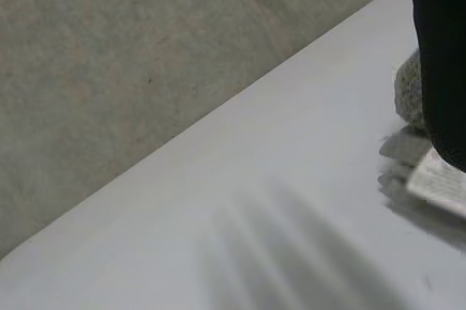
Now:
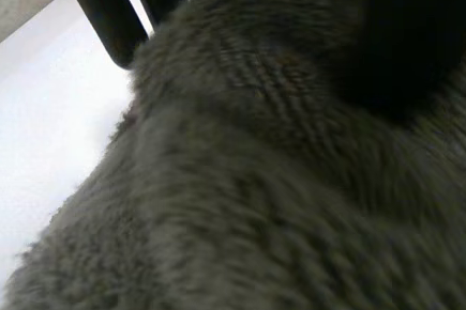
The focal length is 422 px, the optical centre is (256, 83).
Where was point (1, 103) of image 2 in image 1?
[213, 162]
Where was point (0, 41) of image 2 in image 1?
[208, 112]
